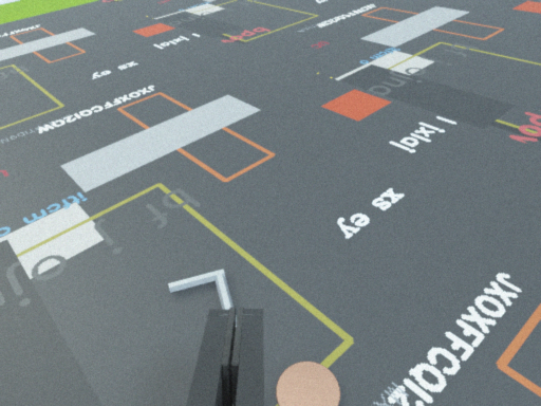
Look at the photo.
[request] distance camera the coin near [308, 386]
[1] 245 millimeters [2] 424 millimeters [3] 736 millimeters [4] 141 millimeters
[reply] [4]
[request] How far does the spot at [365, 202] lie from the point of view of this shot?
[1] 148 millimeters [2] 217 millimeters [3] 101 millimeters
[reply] [2]
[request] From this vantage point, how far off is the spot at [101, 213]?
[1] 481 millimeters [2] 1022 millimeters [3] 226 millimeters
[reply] [3]
